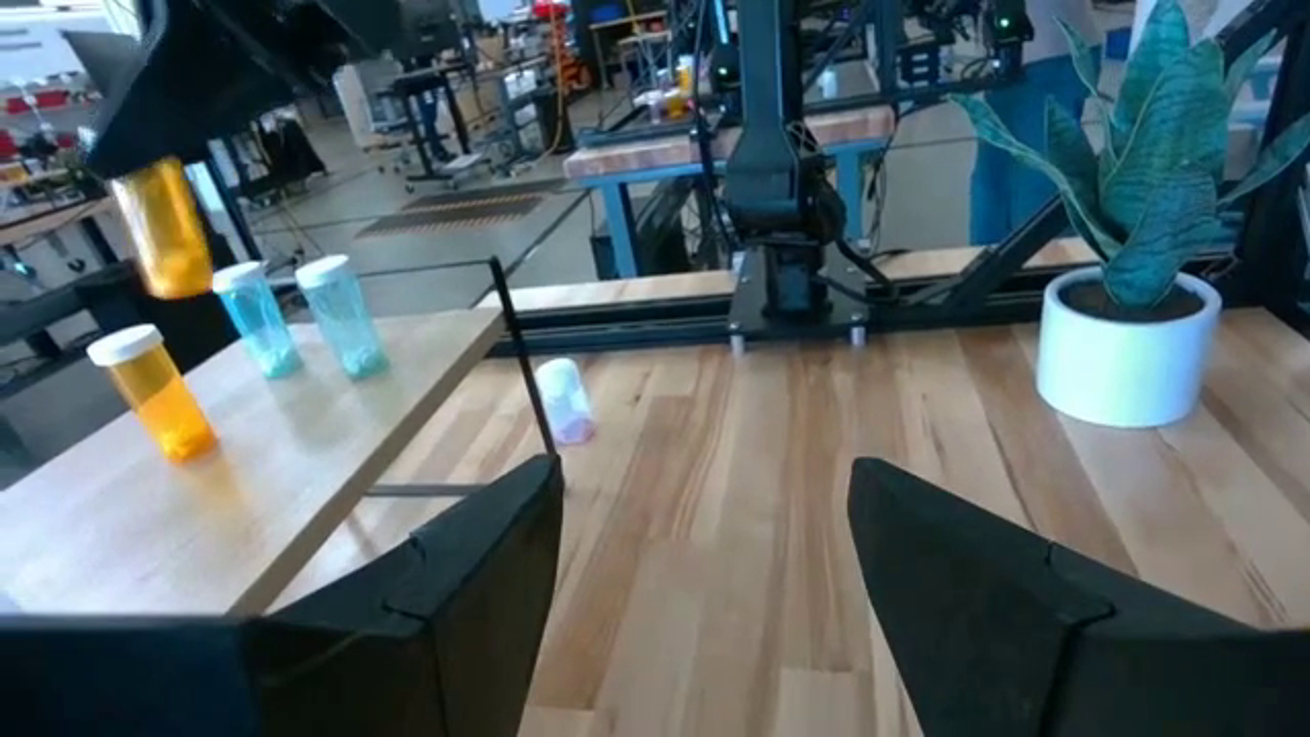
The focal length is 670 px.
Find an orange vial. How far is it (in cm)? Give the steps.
Position in the image: (129, 351)
Edge pixels: (117, 331), (186, 460)
Size in the image = sqrt((186 - 117)^2 + (460 - 331)^2) = 146 px
Real size: about 6.6 cm
Distance = focal length * real size / size in the image = 670 * 6.6 / 146 = 30.3 cm
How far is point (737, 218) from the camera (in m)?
0.575
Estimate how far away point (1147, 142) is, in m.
0.348
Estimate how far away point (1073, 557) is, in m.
0.072
